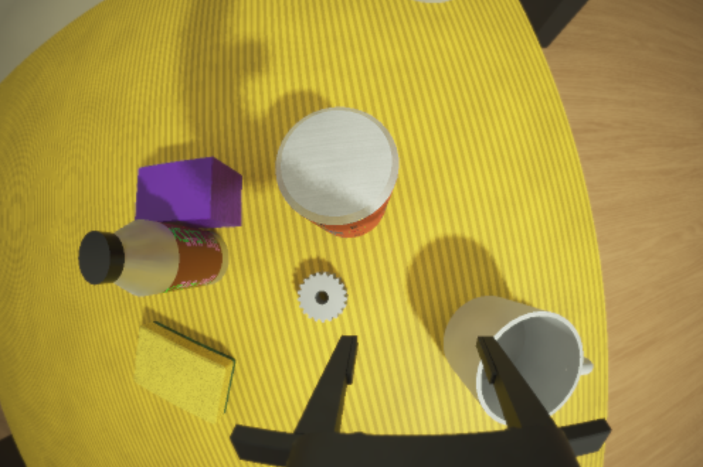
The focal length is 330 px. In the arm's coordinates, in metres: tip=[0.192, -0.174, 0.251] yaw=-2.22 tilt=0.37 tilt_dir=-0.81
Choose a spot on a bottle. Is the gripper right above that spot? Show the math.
Bottle: at (153, 258)
Going straight down, the gripper lands at: (389, 293)
Error right in the image ≈ -0.152 m
Error up in the image ≈ 0.025 m
Image right, in the arm's axes = (cos(yaw), sin(yaw)) = (cos(-2.22), sin(-2.22)) = (-0.605, -0.797)
Image up, in the arm's axes = (-sin(yaw), cos(yaw)) = (0.797, -0.605)
Move = error right × image right + error up × image up = -0.152 × (-0.605, -0.797) + 0.025 × (0.797, -0.605) = (0.112, 0.106) m
Target = tip + move = (0.192, -0.174) + (0.112, 0.106) = (0.304, -0.068) m
Distance to move = √(0.112² + 0.106²) = 0.154 m
Lined up (within 0.02 m)? 0.154 ≥ 0.02, so no
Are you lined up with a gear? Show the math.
Gear: at (330, 287)
Going straight down, the gripper lands at: (389, 293)
Error right in the image ≈ -0.049 m
Error up in the image ≈ 0.005 m
Image right, in the arm's axes = (cos(yaw), sin(yaw)) = (cos(-2.22), sin(-2.22)) = (-0.605, -0.797)
Image up, in the arm's axes = (-sin(yaw), cos(yaw)) = (0.797, -0.605)
Move = error right × image right + error up × image up = -0.049 × (-0.605, -0.797) + 0.005 × (0.797, -0.605) = (0.034, 0.036) m
Target = tip + move = (0.192, -0.174) + (0.034, 0.036) = (0.226, -0.138) m
Distance to move = √(0.034² + 0.036²) = 0.050 m
Lined up (within 0.02 m)? 0.050 ≥ 0.02, so no
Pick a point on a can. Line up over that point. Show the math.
Can: at (338, 170)
Going straight down, the gripper lands at: (389, 293)
Error right in the image ≈ -0.036 m
Error up in the image ≈ 0.074 m
Image right, in the arm's axes = (cos(yaw), sin(yaw)) = (cos(-2.22), sin(-2.22)) = (-0.605, -0.797)
Image up, in the arm's axes = (-sin(yaw), cos(yaw)) = (0.797, -0.605)
Move = error right × image right + error up × image up = -0.036 × (-0.605, -0.797) + 0.074 × (0.797, -0.605) = (0.081, -0.016) m
Target = tip + move = (0.192, -0.174) + (0.081, -0.016) = (0.273, -0.190) m
Distance to move = √(0.081² + (-0.016)²) = 0.083 m
Lined up before moving (within 0.02 m)? 0.083 ≥ 0.02, so no
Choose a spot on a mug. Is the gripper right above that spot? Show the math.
Mug: at (523, 343)
Going straight down, the gripper lands at: (389, 293)
Error right in the image ≈ 0.130 m
Error up in the image ≈ -0.049 m
Image right, in the arm's axes = (cos(yaw), sin(yaw)) = (cos(-2.22), sin(-2.22)) = (-0.605, -0.797)
Image up, in the arm's axes = (-sin(yaw), cos(yaw)) = (0.797, -0.605)
Move = error right × image right + error up × image up = 0.130 × (-0.605, -0.797) + (-0.049) × (0.797, -0.605) = (-0.118, -0.074) m
Target = tip + move = (0.192, -0.174) + (-0.118, -0.074) = (0.074, -0.248) m
Distance to move = √((-0.118)² + (-0.074)²) = 0.139 m
Lined up (within 0.02 m)? 0.139 ≥ 0.02, so no
